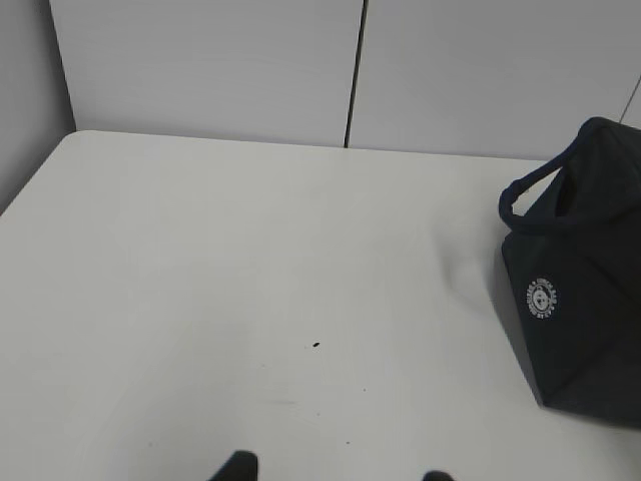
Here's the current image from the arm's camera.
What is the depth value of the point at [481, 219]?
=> Roughly 19.4 in.
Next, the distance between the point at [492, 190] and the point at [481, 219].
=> Roughly 2.0 in.
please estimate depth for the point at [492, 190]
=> Roughly 20.8 in.
